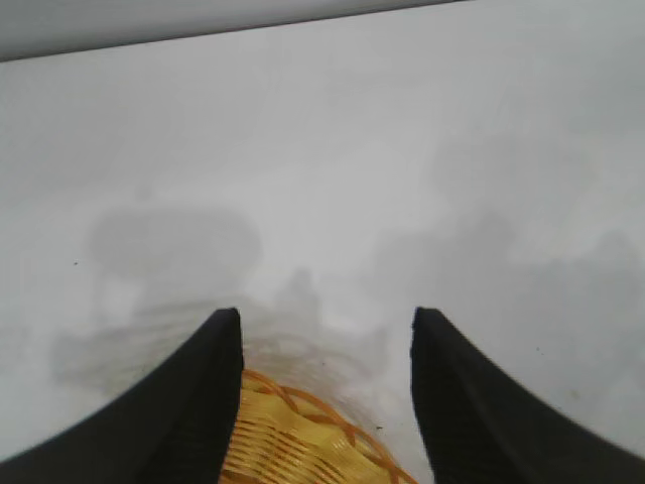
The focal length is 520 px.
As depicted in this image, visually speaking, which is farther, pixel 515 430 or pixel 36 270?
pixel 36 270

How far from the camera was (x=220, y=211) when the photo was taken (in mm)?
286

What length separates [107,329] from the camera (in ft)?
0.881

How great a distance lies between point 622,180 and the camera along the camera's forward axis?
0.328m

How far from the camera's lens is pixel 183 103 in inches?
11.58

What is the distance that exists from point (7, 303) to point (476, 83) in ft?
0.948

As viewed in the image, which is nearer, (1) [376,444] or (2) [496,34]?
(1) [376,444]

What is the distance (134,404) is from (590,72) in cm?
34.8

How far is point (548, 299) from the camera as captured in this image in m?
0.307

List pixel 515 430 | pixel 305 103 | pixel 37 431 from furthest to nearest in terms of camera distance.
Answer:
pixel 305 103 → pixel 37 431 → pixel 515 430

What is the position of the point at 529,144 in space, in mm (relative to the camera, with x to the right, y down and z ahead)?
(123, -51, 321)

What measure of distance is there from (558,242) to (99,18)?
303 millimetres

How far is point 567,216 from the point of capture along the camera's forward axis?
317 mm

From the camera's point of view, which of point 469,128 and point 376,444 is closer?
point 376,444

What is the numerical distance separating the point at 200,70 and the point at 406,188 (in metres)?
0.137

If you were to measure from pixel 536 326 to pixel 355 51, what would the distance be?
194mm

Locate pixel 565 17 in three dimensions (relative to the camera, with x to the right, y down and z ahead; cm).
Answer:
(15.3, -13.7, 34.0)

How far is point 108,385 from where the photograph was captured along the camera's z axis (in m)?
0.265

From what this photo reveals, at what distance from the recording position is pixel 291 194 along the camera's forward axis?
0.963 ft

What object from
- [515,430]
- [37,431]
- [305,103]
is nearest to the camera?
[515,430]

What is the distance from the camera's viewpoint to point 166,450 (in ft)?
0.230

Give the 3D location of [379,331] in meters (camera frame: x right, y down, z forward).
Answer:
(0.028, 0.057, 0.289)

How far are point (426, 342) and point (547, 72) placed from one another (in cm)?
28.2
